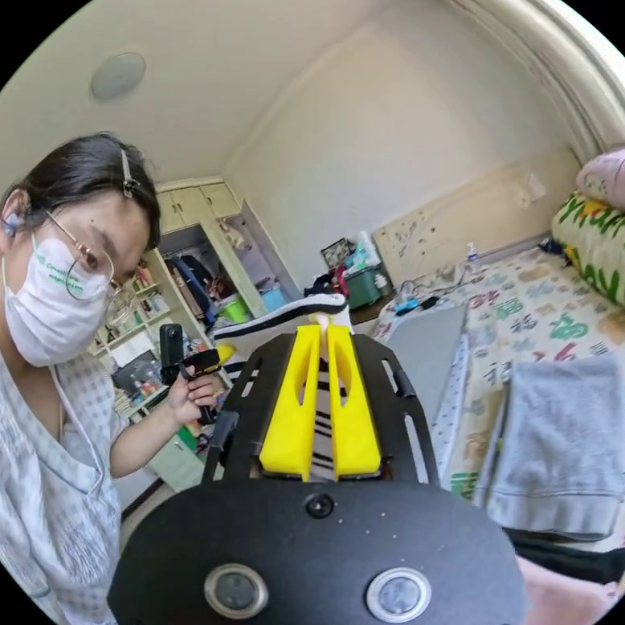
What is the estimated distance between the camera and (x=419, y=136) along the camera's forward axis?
68.53 inches

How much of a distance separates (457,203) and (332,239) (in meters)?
1.53

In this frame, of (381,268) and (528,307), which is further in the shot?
(381,268)

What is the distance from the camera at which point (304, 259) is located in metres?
3.20

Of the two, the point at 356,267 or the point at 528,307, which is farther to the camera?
the point at 356,267

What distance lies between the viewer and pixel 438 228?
6.668 ft

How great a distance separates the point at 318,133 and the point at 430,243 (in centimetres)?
182.4

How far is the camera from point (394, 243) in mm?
2375

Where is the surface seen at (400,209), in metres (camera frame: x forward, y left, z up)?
(2.203, -0.930, 1.129)

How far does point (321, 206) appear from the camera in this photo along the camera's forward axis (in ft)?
8.87

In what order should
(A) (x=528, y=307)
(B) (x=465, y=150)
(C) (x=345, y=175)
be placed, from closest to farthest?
(A) (x=528, y=307) → (B) (x=465, y=150) → (C) (x=345, y=175)

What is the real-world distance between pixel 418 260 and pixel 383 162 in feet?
3.72

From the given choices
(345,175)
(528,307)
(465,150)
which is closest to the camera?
(528,307)

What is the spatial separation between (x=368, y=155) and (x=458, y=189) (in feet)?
3.33

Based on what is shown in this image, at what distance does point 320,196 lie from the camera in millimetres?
2646

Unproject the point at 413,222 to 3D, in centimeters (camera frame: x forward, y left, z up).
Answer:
(217.3, -105.8, 98.1)

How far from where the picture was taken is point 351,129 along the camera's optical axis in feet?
6.70

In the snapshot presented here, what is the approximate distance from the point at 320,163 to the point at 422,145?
118.8 centimetres

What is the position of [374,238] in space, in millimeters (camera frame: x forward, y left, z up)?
(2501, -712, 862)

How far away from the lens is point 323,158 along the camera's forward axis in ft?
7.83

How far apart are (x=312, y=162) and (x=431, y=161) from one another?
139.2 cm

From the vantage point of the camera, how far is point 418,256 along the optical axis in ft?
7.39
